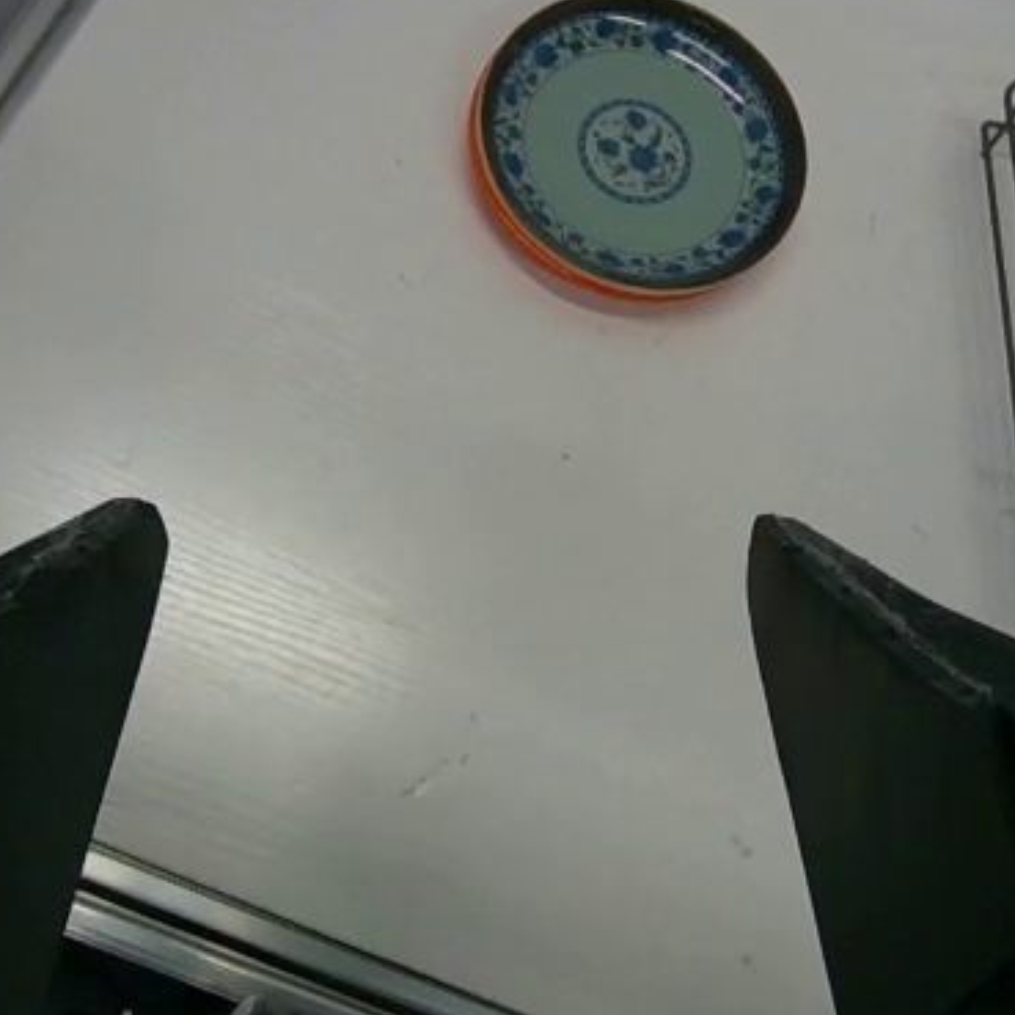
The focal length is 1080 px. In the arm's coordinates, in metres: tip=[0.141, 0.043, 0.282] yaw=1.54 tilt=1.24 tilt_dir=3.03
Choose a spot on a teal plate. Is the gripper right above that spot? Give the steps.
Teal plate: pixel (642, 138)
Going straight down, the gripper lands at: (304, 697)
Offset right in the image ≈ 0.133 m
Offset up in the image ≈ 0.249 m
Image right, in the arm's axes = (cos(yaw), sin(yaw)) = (cos(1.54), sin(1.54)) = (0.031, 1.000)
Image up, in the arm's axes = (-sin(yaw), cos(yaw)) = (-1.000, 0.031)
Move = offset right · image right + offset up · image up = 0.133 · (0.031, 1.000) + 0.249 · (-1.000, 0.031) = (-0.245, 0.141) m
New position = tip + move = (0.141, 0.043) + (-0.245, 0.141) = (-0.104, 0.184) m
Distance to move = √((-0.245)² + 0.141²) = 0.283 m
Lined up (within 0.02 m)? 0.283 ≥ 0.02, so no
